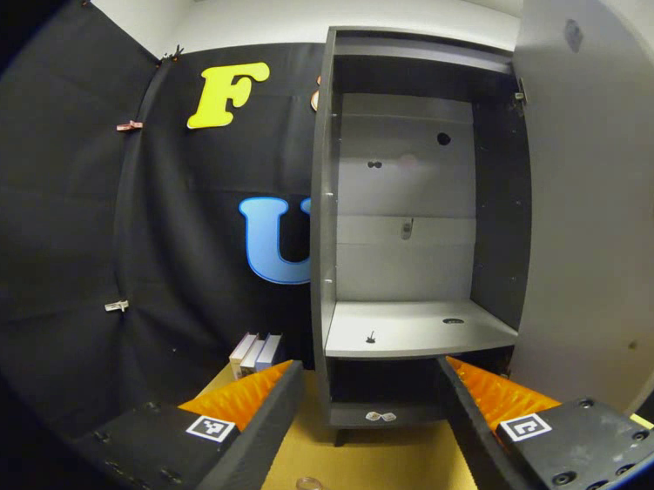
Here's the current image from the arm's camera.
Now find how far the grey cabinet seen at [414, 332] is from pixel [262, 187]. Answer in cm. Answer: Around 65.8 cm.
How far from the camera would you say pixel [426, 434] is (cm)? Answer: 50.1 cm from the camera.
Quick one: depth of the grey cabinet seen at [414, 332] (cm)? Answer: Looks like 48.7 cm.
Find the depth of pixel [216, 172]. Answer in cm. Answer: Depth: 85.5 cm.
From the camera, how far is pixel [469, 342] (cm)? Answer: I'd say 40.8 cm.
